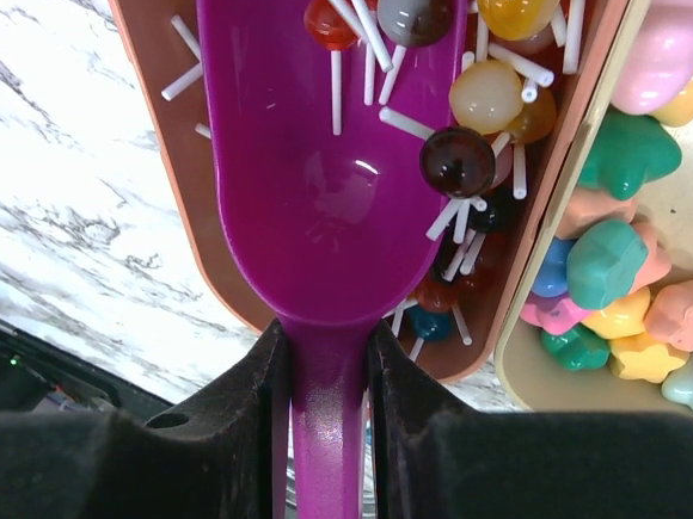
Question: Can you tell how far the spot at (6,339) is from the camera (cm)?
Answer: Approx. 45.5 cm.

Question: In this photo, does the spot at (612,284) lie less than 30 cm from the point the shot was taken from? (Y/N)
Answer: Y.

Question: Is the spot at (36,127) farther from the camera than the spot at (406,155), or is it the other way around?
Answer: The spot at (36,127).

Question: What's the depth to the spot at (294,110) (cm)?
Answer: Approx. 12.5 cm.

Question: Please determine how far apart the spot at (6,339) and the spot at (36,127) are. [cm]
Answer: Approx. 33.4 cm.

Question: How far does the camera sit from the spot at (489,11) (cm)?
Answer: Approx. 9.1 cm.

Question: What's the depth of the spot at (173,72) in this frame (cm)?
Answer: Approx. 12.5 cm.

